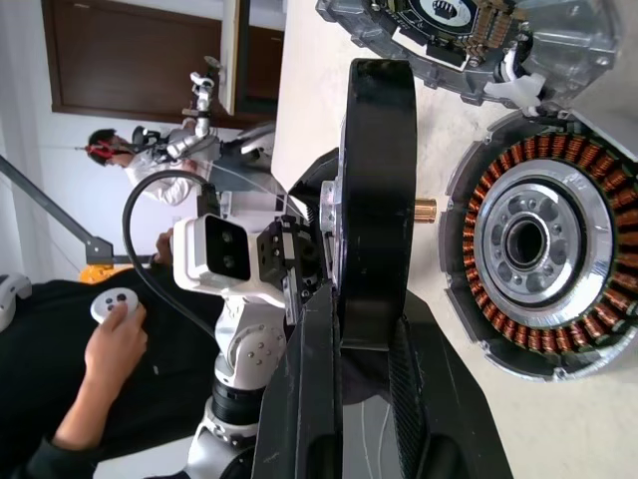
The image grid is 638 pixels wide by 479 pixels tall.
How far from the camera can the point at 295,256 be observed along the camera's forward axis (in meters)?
0.24

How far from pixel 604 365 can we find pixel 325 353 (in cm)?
10.7

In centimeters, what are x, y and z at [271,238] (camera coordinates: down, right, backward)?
(-0.2, -2.6, -24.9)

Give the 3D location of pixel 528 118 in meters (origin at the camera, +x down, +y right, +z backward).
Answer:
(-0.045, 0.079, -0.143)

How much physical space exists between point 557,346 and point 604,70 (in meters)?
0.09

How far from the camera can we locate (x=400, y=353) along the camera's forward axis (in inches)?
2.97

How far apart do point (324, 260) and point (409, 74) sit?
0.18 m

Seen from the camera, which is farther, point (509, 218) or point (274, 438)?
point (509, 218)

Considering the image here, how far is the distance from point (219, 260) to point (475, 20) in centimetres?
16.8

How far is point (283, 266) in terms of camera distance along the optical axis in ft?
0.78

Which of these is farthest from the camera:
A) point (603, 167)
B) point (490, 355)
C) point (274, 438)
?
point (490, 355)

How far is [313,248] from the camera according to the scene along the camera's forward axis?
0.840ft

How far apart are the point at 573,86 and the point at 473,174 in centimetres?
6.5

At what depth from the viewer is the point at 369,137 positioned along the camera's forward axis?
0.08 meters

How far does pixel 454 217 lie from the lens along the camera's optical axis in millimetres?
196

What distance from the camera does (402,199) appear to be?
7.5 centimetres

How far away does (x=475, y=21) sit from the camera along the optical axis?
0.388ft

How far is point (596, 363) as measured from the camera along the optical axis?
127mm

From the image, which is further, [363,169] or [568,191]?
[568,191]

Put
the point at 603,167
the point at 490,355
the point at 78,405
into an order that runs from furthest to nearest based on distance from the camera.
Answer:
1. the point at 78,405
2. the point at 490,355
3. the point at 603,167

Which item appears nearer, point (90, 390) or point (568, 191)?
point (568, 191)

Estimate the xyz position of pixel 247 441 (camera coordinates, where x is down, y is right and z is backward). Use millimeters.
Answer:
(165, -53, -323)

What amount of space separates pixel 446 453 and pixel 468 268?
13.5 cm
